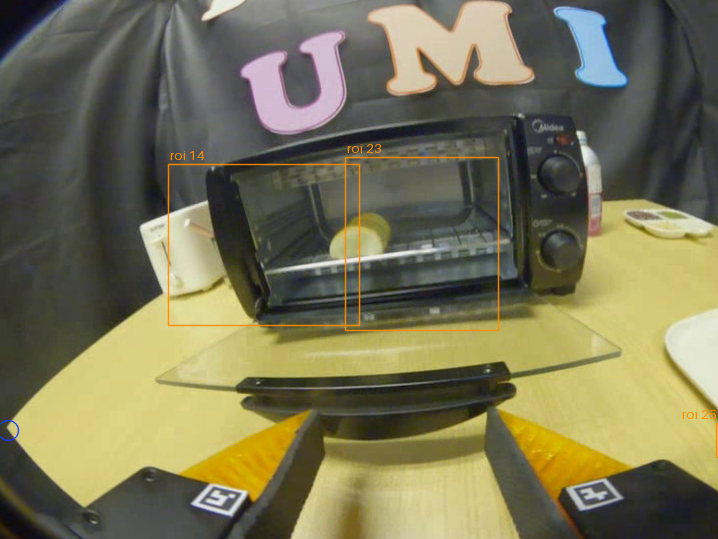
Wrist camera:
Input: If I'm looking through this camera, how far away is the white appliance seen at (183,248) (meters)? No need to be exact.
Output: 0.53 meters
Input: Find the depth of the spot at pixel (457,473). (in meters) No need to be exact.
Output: 0.15 meters
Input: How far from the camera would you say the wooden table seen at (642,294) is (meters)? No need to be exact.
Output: 0.26 meters
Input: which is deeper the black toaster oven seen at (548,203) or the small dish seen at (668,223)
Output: the small dish
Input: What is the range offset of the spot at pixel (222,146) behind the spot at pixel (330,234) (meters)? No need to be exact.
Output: 0.31 meters
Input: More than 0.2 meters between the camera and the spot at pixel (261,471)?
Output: no
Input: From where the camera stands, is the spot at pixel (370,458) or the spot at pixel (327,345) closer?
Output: the spot at pixel (370,458)
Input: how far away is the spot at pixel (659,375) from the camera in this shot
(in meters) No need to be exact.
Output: 0.16 meters
